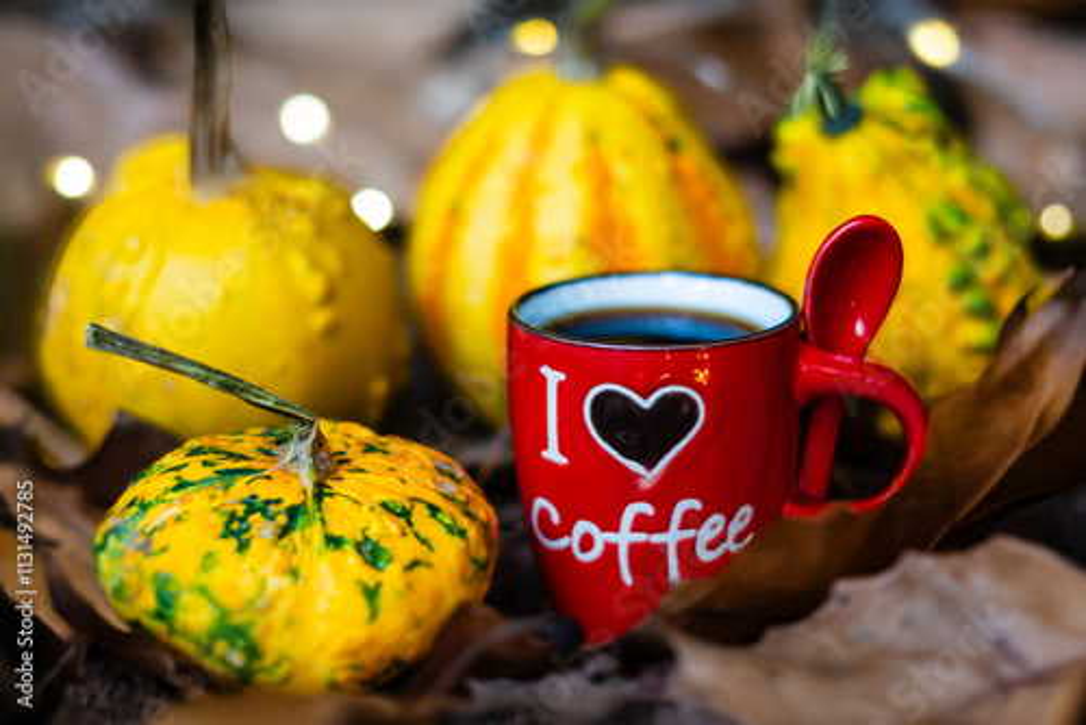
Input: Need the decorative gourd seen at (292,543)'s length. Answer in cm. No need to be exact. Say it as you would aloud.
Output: Nine centimetres.
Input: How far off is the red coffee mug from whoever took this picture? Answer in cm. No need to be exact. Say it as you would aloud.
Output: Forty centimetres.
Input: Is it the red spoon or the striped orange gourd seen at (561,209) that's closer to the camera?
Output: The red spoon.
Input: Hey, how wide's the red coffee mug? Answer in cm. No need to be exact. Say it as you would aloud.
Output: Nine centimetres.
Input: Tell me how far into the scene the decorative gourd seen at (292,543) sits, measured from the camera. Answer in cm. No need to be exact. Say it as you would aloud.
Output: Thirty-eight centimetres.
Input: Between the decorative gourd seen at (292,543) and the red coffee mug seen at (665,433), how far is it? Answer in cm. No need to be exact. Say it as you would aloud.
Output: Nine centimetres.
